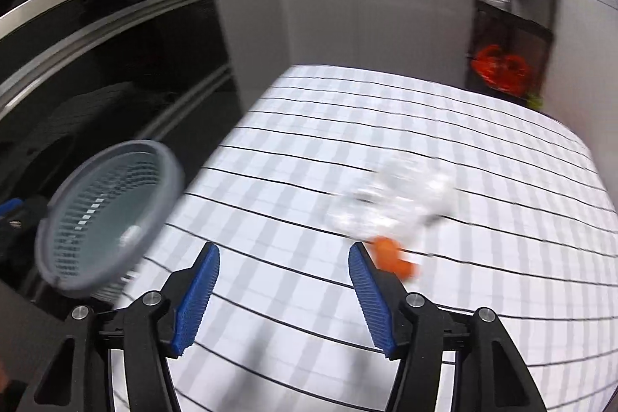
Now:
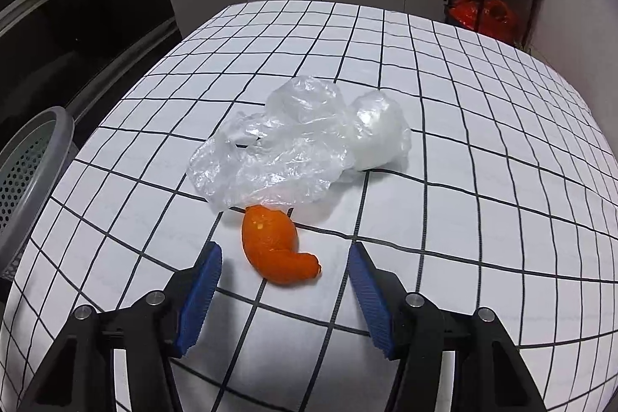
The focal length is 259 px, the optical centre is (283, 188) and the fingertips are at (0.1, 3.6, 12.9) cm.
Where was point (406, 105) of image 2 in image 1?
[451, 171]
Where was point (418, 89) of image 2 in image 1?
[458, 158]
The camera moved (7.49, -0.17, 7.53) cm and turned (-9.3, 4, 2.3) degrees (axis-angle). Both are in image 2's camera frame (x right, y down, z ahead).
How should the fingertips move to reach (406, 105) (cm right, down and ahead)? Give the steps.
Same point in image 1: (451, 171)
Lens distortion: too large to triangulate
Estimated depth ≈ 18.7 cm
Right of the camera ≈ 10.0 cm
Down from the camera ≈ -6.8 cm
From the fingertips = (right, down, depth) − fingertips = (10.0, -6.8, 18.7) − (0.1, 3.6, 12.9) = (9.9, -10.4, 5.8) cm
Between the fingers? no
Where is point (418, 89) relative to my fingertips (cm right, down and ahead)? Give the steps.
Same point in image 1: (458, 158)
Lens distortion: too large to triangulate
Estimated depth ≈ 19.8 cm
Right of the camera ≈ 12.1 cm
Down from the camera ≈ -8.9 cm
From the fingertips = (right, down, depth) − fingertips = (12.1, -8.9, 19.8) − (0.1, 3.6, 12.9) = (12.0, -12.5, 6.9) cm
Between the fingers? no
